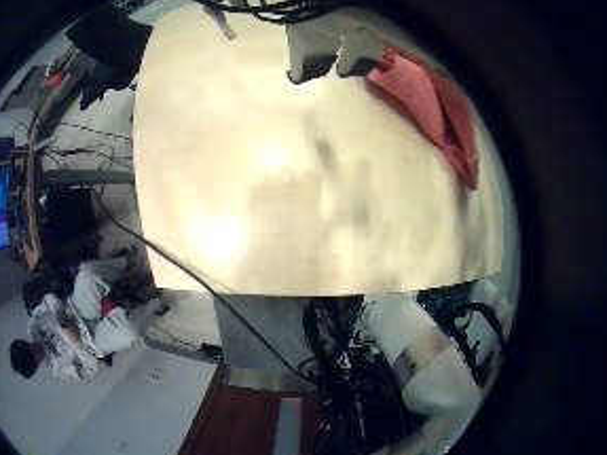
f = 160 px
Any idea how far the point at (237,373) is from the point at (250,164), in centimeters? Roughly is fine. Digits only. 153
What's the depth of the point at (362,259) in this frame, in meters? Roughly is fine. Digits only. 0.22
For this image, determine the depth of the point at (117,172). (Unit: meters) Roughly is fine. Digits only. 0.52
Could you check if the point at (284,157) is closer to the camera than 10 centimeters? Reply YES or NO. NO
